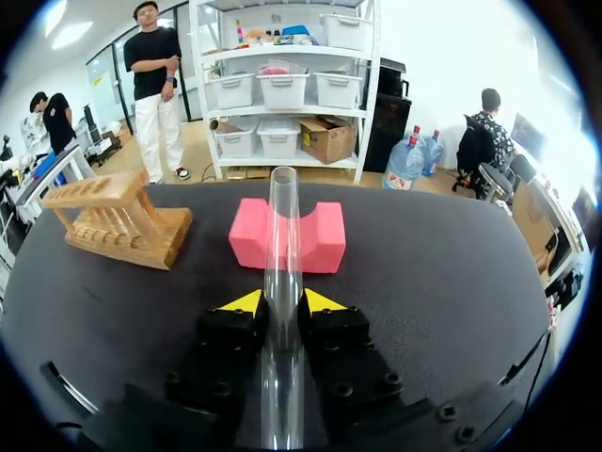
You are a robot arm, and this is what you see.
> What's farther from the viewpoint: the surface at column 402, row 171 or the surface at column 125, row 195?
surface at column 402, row 171
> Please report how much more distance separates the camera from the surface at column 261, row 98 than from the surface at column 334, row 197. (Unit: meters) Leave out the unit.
1.022
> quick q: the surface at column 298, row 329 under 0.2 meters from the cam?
Yes.
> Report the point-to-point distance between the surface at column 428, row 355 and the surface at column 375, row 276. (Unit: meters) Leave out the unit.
0.087
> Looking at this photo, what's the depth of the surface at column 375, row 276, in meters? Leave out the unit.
0.152
